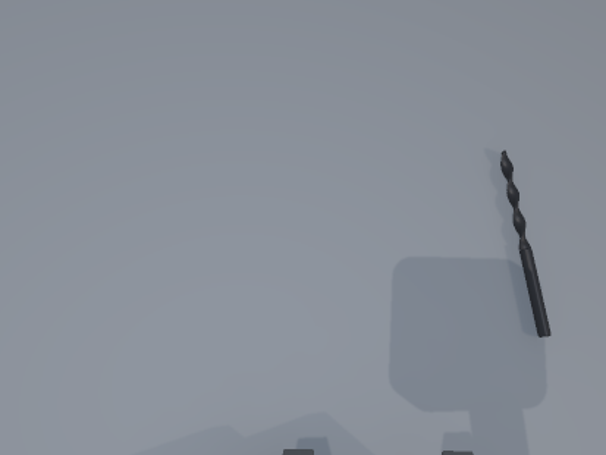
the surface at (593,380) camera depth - 141 millimetres
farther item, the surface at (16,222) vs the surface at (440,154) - the surface at (440,154)
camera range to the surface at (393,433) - 129 millimetres
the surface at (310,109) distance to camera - 154 millimetres
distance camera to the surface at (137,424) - 121 millimetres
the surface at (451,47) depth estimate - 170 millimetres
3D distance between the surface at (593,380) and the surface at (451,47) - 126 millimetres
